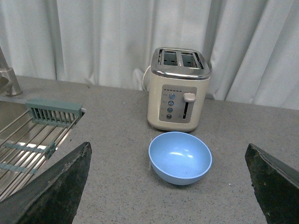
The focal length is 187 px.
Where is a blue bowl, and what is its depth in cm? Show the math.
Position in the image: (180, 157)
Opposite edges: (157, 136), (200, 178)
Apparent span = √((200 - 157)² + (178 - 136)²) = 60 px
Real span ≈ 13.5 cm
Depth = focal length × real span / apparent span = 187 × 13.5 / 60 = 42.1 cm
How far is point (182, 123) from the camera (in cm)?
51.0
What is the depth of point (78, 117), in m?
0.624
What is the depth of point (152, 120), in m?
0.526
